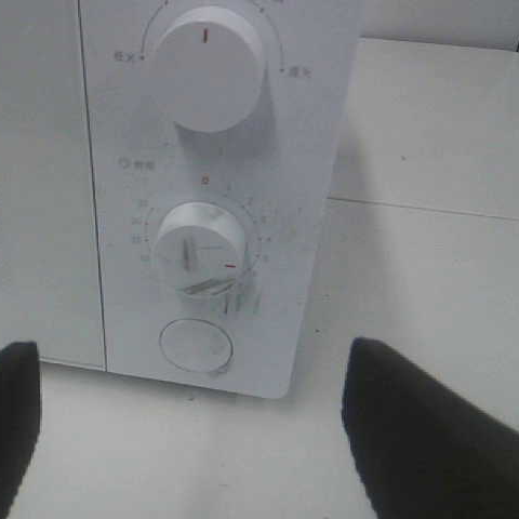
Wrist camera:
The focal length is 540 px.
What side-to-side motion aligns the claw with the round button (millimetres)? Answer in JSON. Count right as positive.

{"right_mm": 4}

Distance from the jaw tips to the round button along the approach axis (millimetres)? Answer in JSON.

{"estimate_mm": 123}

